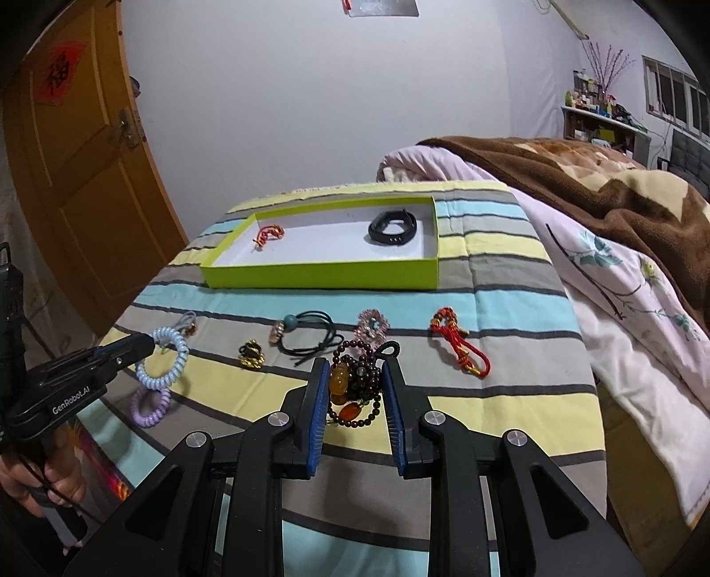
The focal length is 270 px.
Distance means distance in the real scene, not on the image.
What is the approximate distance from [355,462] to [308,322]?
134mm

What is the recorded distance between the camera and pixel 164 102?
0.831m

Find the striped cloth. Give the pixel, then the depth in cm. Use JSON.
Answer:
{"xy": [488, 400], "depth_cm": 15.6}

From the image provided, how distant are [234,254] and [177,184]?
47.13 inches

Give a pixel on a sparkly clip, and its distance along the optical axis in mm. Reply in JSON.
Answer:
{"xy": [374, 324], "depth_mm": 220}

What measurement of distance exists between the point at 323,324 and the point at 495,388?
15.1 centimetres

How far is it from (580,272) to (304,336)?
410 millimetres

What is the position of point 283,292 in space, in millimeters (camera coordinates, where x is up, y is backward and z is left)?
(6, -283, 74)

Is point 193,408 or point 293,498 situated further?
point 193,408

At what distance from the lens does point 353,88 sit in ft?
3.493

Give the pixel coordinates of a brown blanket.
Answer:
[599,191]

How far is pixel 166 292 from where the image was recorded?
0.340 metres

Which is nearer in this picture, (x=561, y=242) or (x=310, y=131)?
(x=561, y=242)

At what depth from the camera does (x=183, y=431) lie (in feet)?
0.559

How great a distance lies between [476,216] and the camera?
32.9cm

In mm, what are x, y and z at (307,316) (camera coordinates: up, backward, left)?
(-17, -249, 42)

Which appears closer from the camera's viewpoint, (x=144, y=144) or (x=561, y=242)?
(x=561, y=242)

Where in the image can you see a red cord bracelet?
(457, 342)

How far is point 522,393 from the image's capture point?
15.0 centimetres

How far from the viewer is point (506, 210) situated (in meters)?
0.334

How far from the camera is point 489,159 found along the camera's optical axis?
55.4 centimetres
